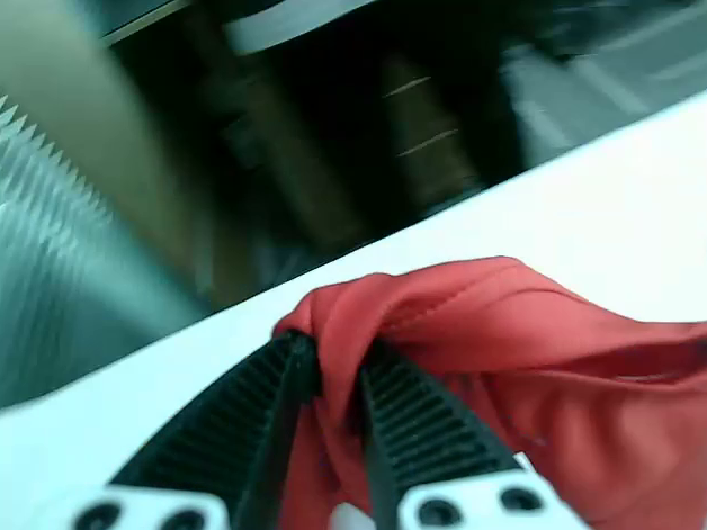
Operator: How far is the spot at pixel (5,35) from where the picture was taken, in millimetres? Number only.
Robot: 1035
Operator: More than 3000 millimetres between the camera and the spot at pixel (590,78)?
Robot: No.
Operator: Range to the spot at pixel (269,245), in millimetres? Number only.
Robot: 1924
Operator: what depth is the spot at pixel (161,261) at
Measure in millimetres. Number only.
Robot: 1391
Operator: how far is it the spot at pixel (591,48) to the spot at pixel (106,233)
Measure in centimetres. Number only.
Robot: 172.1
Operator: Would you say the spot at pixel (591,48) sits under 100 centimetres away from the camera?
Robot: No.
